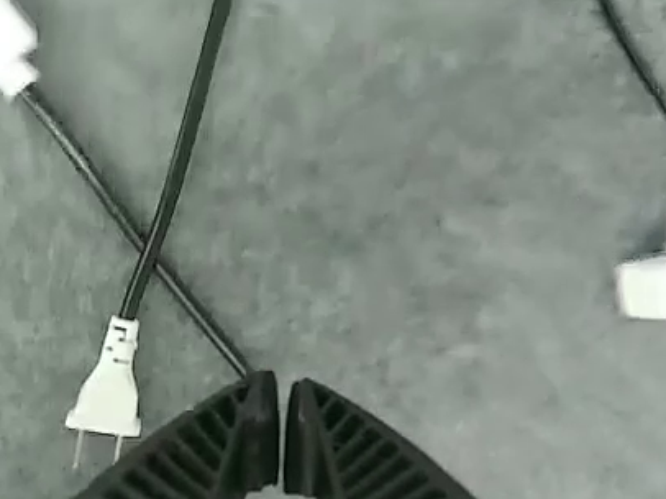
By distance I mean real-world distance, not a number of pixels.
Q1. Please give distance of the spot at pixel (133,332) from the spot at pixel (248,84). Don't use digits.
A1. four inches

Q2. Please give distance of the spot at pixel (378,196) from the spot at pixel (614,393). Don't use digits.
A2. five inches

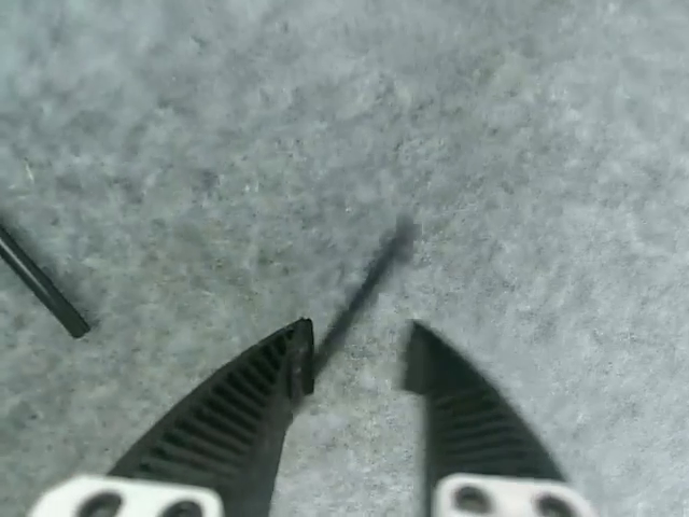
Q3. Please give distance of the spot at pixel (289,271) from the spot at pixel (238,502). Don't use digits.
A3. three inches

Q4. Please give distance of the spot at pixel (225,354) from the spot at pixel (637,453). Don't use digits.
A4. eight inches

